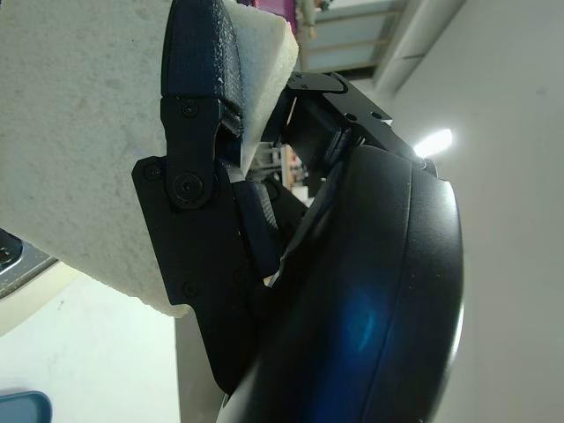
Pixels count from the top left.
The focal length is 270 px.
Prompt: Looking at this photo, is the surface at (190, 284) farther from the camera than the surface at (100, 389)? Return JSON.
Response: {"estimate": false}

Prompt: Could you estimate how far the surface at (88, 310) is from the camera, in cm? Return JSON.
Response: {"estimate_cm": 36.2}

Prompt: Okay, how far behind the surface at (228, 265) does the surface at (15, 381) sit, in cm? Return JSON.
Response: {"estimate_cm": 18.8}

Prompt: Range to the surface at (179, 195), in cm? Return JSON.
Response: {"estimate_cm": 7.2}

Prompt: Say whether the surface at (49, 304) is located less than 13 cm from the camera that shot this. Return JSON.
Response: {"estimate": false}

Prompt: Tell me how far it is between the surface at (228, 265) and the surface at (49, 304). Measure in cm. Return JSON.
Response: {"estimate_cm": 36.1}

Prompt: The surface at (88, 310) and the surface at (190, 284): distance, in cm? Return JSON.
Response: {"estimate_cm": 39.0}

